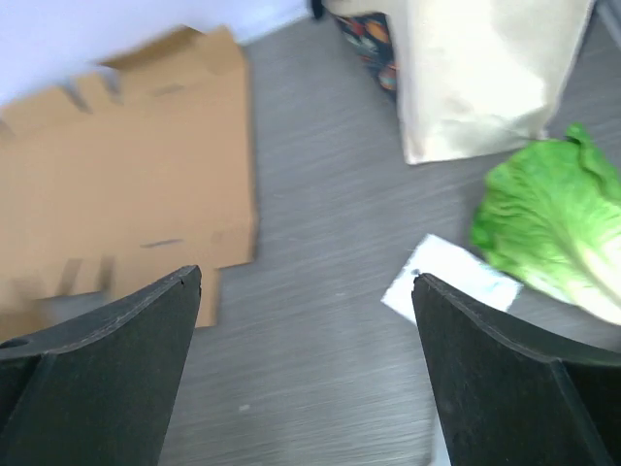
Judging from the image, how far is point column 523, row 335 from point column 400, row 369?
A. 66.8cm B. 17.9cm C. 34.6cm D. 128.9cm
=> C.
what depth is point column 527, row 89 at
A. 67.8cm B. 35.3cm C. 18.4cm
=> B.
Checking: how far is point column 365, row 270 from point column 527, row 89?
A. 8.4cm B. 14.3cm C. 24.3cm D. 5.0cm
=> C.
